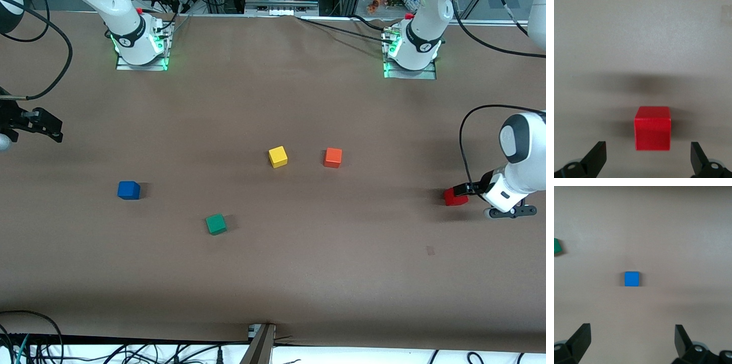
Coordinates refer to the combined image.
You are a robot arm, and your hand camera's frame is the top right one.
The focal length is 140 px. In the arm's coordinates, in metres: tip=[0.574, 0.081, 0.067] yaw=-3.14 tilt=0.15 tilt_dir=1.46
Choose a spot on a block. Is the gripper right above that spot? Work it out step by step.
Block: pixel (652, 128)
Where the gripper would land: (650, 132)
Gap right in the picture ≈ 0.004 m
Gap up in the picture ≈ 0.005 m
Picture right, in the arm's axes = (cos(yaw), sin(yaw)) = (cos(-3.14), sin(-3.14)) = (-1.000, -0.002)
Picture up, in the arm's axes = (-sin(yaw), cos(yaw)) = (0.002, -1.000)
Move = gap right × picture right + gap up × picture up = 0.004 × (-1.000, -0.002) + 0.005 × (0.002, -1.000) = (-0.004, -0.005) m
New position = tip + move = (0.574, 0.081) + (-0.004, -0.005) = (0.570, 0.076) m
Distance to move = √((-0.004)² + (-0.005)²) = 0.006 m
Lined up (within 0.02 m)? 0.006 < 0.02, so yes
